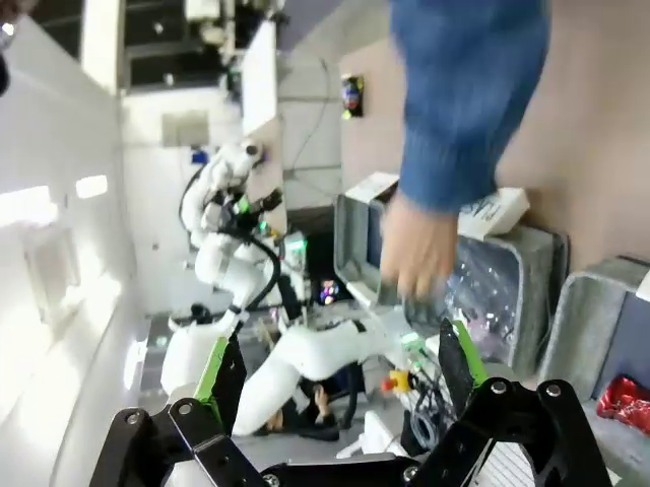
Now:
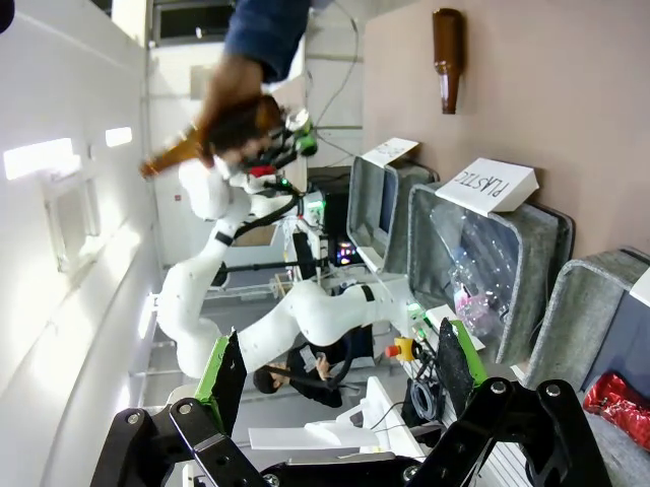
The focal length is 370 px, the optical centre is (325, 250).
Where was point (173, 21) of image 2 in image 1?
[142, 69]
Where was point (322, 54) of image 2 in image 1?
[294, 95]
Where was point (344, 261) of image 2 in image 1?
[328, 300]
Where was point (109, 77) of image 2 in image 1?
[83, 125]
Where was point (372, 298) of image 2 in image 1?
[365, 332]
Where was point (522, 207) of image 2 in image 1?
[516, 228]
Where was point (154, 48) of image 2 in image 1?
[125, 96]
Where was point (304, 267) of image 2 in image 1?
[289, 308]
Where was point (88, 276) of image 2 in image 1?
[71, 327]
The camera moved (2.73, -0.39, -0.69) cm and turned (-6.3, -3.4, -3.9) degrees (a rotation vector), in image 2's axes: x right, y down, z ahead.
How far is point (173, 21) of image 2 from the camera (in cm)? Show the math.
Match in image 1: (142, 69)
Lens distortion: too large to triangulate
Depth by eye ≈ 485.2 cm
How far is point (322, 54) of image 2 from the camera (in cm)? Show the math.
Match in image 1: (294, 95)
Lens distortion: too large to triangulate
Depth by eye ≈ 180.2 cm
